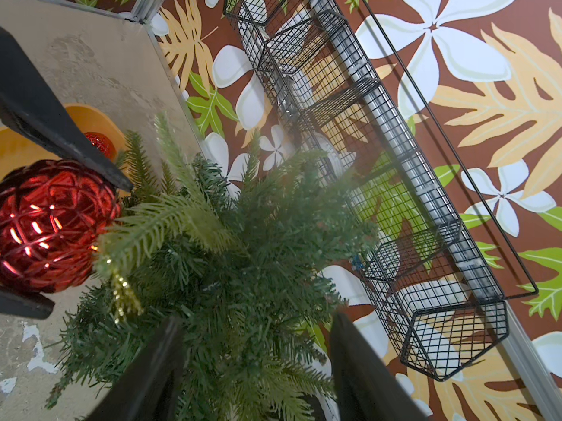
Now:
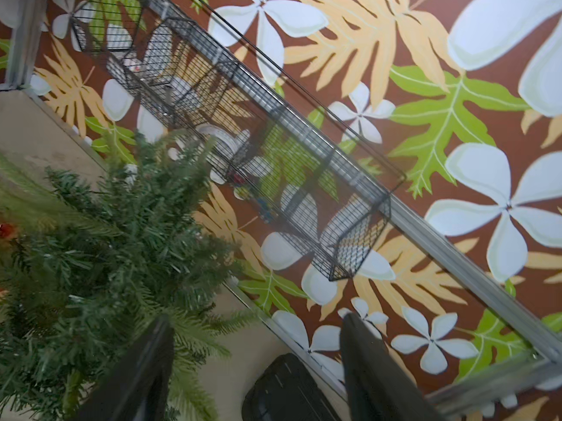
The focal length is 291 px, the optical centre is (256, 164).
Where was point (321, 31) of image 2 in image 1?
[496, 83]
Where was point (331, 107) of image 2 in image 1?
[471, 172]
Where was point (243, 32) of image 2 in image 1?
[397, 50]
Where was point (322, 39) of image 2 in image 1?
[494, 93]
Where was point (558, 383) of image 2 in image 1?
out of view
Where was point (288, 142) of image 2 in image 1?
[397, 186]
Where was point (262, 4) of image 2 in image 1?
[433, 27]
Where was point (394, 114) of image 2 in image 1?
[550, 213]
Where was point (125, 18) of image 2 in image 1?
out of view
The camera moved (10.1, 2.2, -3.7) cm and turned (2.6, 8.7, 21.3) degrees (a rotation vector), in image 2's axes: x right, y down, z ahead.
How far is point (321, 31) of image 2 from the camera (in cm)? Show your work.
Match in image 1: (496, 83)
Lens distortion: small, but non-square pixels can throw off triangulation
Estimated depth ≈ 48.0 cm
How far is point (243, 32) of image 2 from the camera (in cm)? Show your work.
Match in image 1: (397, 50)
Lens distortion: small, but non-square pixels can throw off triangulation
Estimated depth ≈ 52.9 cm
